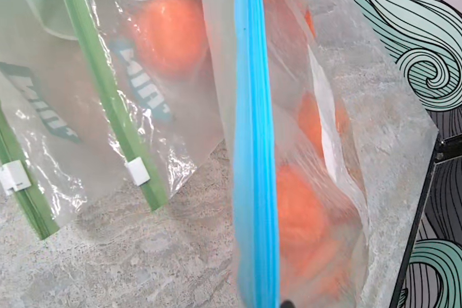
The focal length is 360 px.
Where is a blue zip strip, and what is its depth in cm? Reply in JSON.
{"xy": [256, 226], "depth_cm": 8.8}
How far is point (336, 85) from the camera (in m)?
0.562
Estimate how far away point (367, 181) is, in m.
0.554
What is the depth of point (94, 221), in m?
0.282
